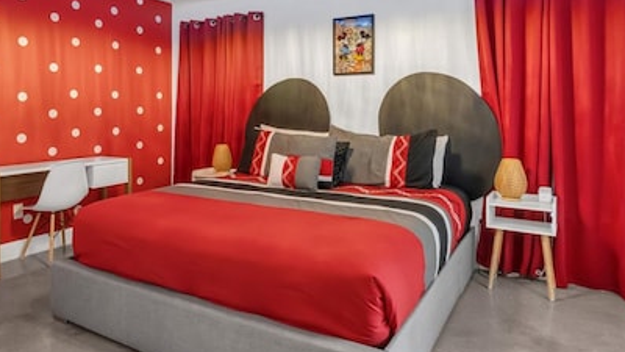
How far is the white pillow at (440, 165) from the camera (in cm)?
332.0
